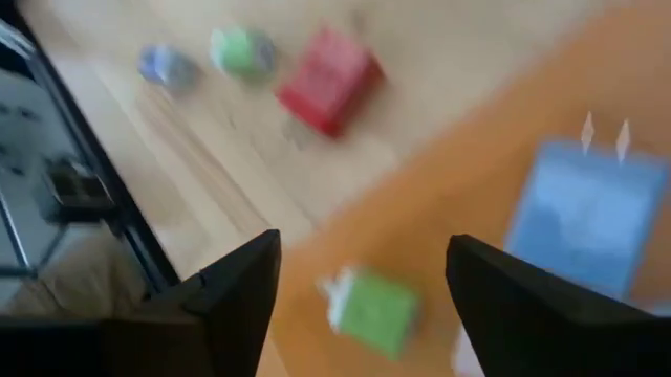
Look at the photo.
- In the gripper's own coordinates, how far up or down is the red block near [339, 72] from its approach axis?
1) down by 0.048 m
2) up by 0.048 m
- 2)
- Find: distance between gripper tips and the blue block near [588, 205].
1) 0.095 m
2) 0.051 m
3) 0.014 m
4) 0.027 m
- 1)
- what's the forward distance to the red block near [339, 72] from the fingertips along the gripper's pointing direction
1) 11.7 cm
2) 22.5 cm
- 1)
